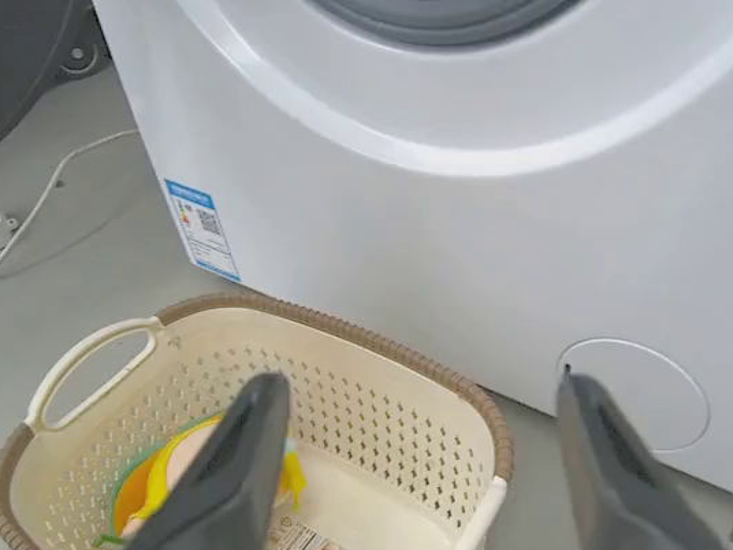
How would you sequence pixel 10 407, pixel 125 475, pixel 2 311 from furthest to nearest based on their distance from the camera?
pixel 2 311
pixel 10 407
pixel 125 475

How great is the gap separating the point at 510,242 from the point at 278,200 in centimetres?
22.4

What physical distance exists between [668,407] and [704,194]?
170 millimetres

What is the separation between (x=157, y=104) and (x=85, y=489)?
13.21 inches

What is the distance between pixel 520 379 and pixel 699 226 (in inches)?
8.19

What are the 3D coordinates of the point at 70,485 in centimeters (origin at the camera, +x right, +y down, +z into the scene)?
(-20.5, 14.4, 45.8)

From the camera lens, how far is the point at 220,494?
3.24 inches

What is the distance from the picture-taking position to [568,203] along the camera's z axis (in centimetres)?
41.4

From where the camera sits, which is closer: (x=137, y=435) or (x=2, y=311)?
(x=137, y=435)

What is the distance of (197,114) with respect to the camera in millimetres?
591

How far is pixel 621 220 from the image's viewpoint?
0.398 metres

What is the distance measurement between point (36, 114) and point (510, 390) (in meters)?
1.051

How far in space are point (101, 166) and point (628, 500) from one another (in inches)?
42.58

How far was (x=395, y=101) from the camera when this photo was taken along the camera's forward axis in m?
0.476

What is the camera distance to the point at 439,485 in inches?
18.93

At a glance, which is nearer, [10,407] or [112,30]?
[112,30]

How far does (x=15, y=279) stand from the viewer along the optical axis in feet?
2.790

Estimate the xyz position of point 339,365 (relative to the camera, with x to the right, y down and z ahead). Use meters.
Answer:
(-0.020, 0.067, 0.496)

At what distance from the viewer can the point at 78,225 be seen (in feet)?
3.058

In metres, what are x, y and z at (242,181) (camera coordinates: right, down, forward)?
(-0.108, -0.081, 0.608)

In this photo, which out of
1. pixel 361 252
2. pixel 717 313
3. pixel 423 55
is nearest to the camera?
pixel 717 313

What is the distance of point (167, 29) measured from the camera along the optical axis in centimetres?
55.2
